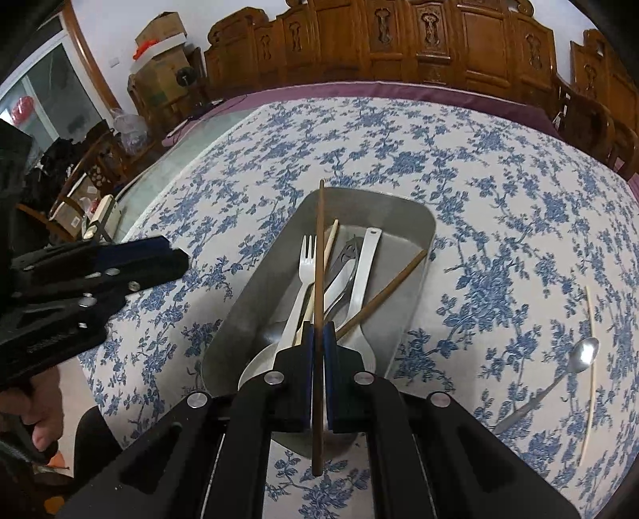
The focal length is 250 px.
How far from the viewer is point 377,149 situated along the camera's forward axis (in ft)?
1.120

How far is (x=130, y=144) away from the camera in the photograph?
1.159m

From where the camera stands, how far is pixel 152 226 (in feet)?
1.273

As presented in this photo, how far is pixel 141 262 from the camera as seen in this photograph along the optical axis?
0.106 metres

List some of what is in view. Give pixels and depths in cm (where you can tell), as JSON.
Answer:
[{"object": "brown chopstick", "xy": [383, 296], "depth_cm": 20.5}, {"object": "white fork", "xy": [306, 260], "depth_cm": 23.5}, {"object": "pale chopstick", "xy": [592, 368]}, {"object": "metal spoon", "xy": [559, 379]}, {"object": "grey metal tray", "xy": [415, 228], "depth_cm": 21.4}]

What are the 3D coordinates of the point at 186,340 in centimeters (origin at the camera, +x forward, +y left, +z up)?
(23.6, 14.6, -7.8)

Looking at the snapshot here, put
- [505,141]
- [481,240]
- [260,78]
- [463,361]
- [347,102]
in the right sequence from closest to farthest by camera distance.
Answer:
[463,361] < [481,240] < [505,141] < [347,102] < [260,78]

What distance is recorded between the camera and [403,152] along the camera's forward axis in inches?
12.80

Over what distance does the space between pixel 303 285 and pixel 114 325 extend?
1.027 feet

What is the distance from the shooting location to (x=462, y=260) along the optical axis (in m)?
0.212

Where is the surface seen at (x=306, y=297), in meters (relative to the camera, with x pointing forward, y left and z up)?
(0.215, 0.010, -0.024)

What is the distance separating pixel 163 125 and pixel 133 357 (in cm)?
169.9

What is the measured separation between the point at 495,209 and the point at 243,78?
1.664 m

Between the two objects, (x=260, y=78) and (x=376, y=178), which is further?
(x=260, y=78)

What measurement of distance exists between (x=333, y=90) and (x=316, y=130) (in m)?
0.706

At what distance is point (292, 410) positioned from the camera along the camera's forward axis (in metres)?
0.068

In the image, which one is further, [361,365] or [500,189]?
[500,189]

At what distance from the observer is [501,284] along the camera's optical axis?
187 mm
